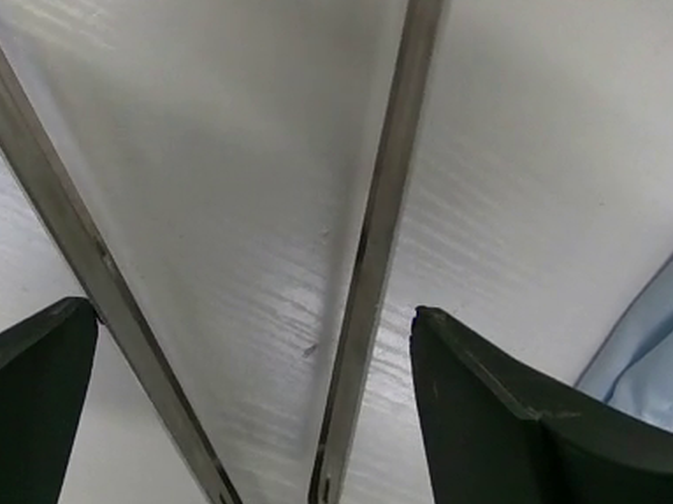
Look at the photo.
**Question:** In terms of distance to the camera, which is greater: pixel <120, 262> or pixel <545, 434>?
**Answer:** pixel <120, 262>

**Question:** At what distance from the camera does pixel <670, 325> appear?
**Answer:** 7.7 inches

**Question:** Along the viewing direction, how far away is pixel <255, 345>?
**Answer:** 7.4 inches

**Question:** Distance of pixel <652, 164> from the lens?
**Answer:** 7.1 inches

**Question:** What is the depth value of pixel <86, 453>?
**Answer:** 7.7 inches

**Question:** Judge whether pixel <123, 371> lies more than 10 inches away from the camera. True or false?
**Answer:** false

